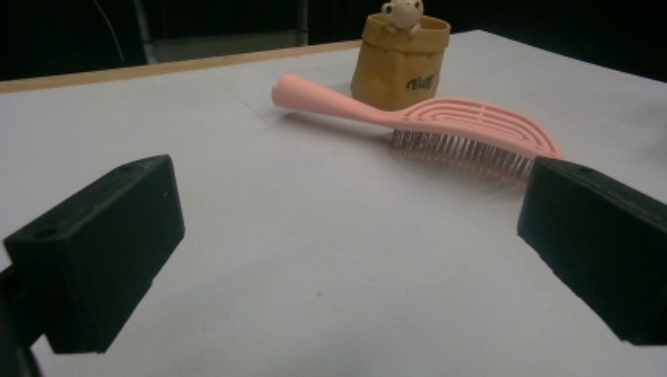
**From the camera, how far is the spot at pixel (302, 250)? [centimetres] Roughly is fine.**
18

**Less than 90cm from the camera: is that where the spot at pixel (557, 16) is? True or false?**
True.

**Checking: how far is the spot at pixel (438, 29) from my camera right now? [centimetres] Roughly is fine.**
32

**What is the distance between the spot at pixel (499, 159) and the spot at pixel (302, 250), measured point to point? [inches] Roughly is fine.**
7

